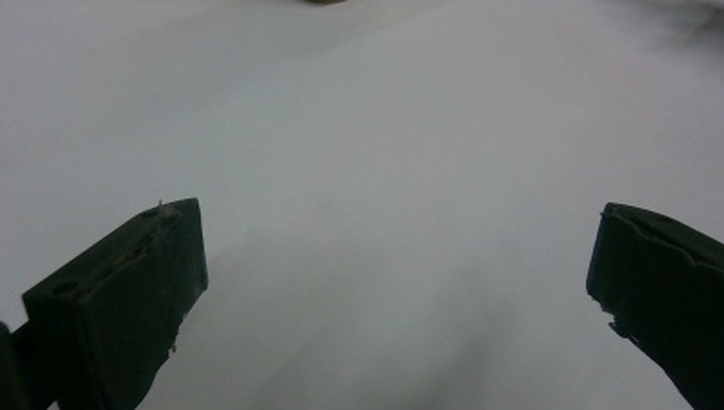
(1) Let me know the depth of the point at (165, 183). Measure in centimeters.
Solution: Around 16.0 cm
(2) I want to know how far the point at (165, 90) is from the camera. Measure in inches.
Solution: Around 7.8 in
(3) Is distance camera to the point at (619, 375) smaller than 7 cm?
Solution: Nope
